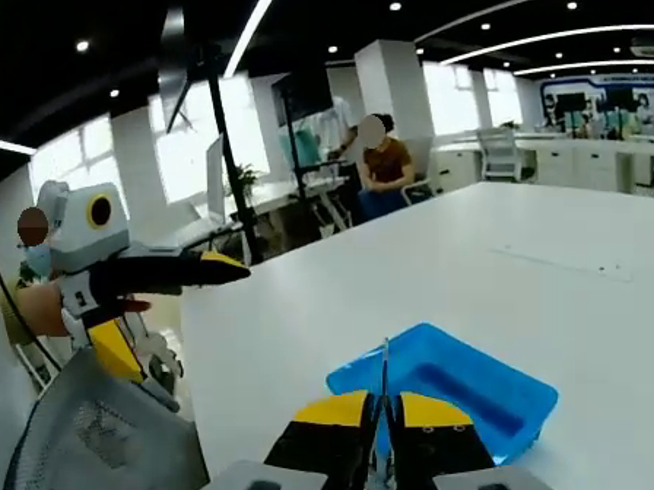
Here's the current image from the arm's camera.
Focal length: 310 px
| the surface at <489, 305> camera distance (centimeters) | 37.9 |
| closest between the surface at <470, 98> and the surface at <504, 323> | surface at <504, 323> |
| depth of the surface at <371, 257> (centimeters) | 65.9 |
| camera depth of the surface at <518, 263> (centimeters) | 45.9 |
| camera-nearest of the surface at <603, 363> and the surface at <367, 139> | surface at <603, 363> |
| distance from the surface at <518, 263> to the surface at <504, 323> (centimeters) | 18.1 |
